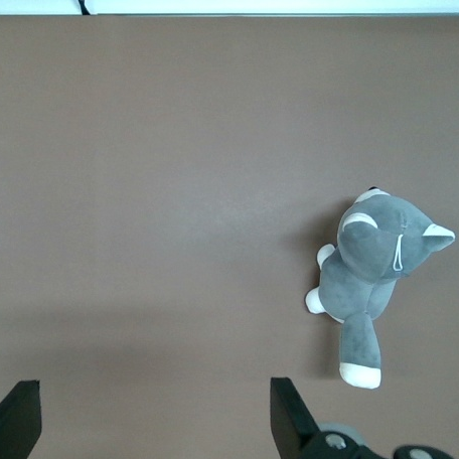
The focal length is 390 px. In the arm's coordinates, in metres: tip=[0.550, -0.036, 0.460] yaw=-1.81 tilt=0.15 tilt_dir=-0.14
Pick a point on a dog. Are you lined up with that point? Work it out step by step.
Dog: pixel (375, 277)
Spot straight below the gripper: (176, 289)
Error right in the picture ~ 0.265 m
Error up in the picture ~ 0.022 m
Picture right, in the arm's axes = (cos(yaw), sin(yaw)) = (cos(-1.81), sin(-1.81)) = (-0.237, -0.972)
Picture up, in the arm's axes = (-sin(yaw), cos(yaw)) = (0.972, -0.237)
Move = error right * picture right + error up * picture up = 0.265 * (-0.237, -0.972) + 0.022 * (0.972, -0.237) = (-0.041, -0.263) m
Goal = tip + move = (0.550, -0.036) + (-0.041, -0.263) = (0.509, -0.299) m
Distance to move = sqrt((-0.041)**2 + (-0.263)**2) = 0.266 m
Lined up (within 0.02 m)? 0.266 >= 0.02, so no
